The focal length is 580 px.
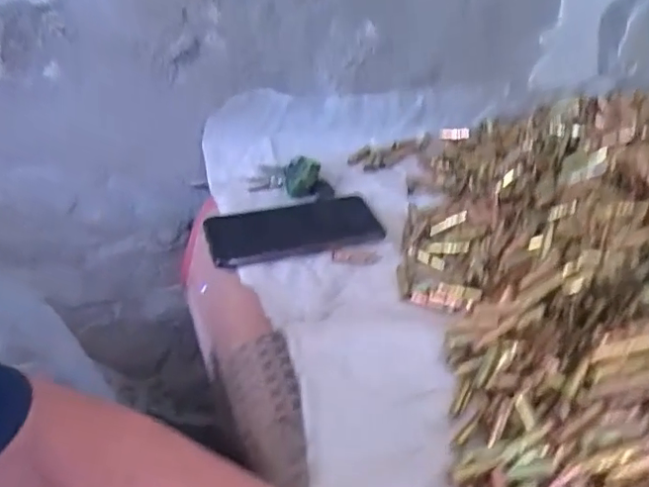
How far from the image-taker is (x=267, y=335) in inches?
17.62

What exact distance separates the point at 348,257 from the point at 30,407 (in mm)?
298

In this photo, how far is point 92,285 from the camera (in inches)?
27.76

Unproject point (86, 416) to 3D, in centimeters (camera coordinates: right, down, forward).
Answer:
(-12.7, 9.2, 30.8)

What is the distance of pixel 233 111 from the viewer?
2.073 ft

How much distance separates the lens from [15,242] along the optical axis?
2.121 ft

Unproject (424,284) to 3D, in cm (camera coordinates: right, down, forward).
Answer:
(8.7, 3.6, 50.1)

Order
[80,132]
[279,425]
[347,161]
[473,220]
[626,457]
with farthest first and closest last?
[347,161] → [80,132] → [473,220] → [279,425] → [626,457]

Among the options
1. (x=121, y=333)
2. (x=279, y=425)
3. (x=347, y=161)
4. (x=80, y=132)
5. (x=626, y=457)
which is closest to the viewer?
(x=626, y=457)

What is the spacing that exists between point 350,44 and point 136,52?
235 millimetres

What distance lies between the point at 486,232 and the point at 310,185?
20.2cm

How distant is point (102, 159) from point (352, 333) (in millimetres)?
362

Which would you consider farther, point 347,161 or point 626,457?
point 347,161

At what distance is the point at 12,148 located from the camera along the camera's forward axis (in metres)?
0.597

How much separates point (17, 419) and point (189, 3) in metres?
0.399

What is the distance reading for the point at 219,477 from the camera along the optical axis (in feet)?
0.932

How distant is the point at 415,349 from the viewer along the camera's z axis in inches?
16.98

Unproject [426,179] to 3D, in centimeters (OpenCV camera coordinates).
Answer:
(11.4, -7.1, 64.2)

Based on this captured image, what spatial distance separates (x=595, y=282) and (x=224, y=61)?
41.0 cm

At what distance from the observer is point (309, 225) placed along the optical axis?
1.843ft

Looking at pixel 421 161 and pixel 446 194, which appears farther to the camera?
pixel 421 161

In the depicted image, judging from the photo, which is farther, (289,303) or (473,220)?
(473,220)

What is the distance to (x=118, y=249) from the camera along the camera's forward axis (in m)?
0.689
